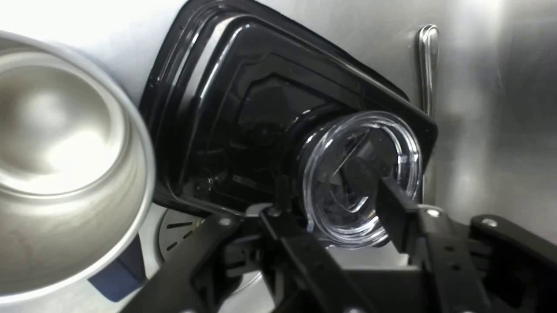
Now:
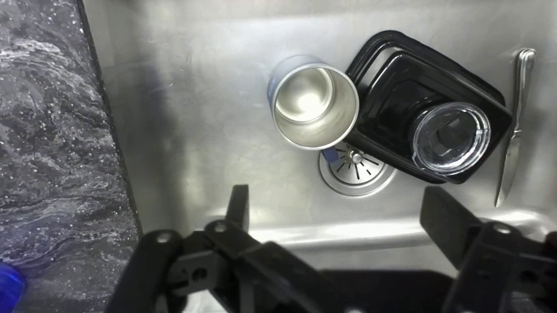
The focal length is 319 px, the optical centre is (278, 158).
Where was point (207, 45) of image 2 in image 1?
out of view
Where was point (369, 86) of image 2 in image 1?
[195, 95]
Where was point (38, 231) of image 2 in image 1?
out of view
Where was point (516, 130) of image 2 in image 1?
hidden
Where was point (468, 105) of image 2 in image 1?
[382, 115]
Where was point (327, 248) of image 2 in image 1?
out of view
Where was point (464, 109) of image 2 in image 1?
[375, 124]
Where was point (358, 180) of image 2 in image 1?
hidden
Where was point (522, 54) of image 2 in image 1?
[423, 35]
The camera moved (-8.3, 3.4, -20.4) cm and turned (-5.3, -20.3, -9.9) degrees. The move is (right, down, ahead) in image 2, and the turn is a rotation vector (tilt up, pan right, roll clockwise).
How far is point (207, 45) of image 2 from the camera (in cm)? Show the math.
Match in image 1: out of view, so can't triangulate
Depth ≈ 38.4 cm
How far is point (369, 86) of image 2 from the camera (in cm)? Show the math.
Match in image 1: (195, 95)
Lens distortion: small
With the camera's turn undone = (195, 95) rotated by (5.3, 20.3, 9.9) degrees = (324, 62)
Disparity in x = 324 − 369 = -45 px
Pixels from centre = 324 − 278 = 46 px
Depth = (focal length × move right − pixels from centre × move ahead) / disparity = (319 × (-8.3) − 46 × (-20.4)) / (-45) = (-2647.7 − (-938.4)) / (-45) = -1709.3 / (-45) = 38.0 cm
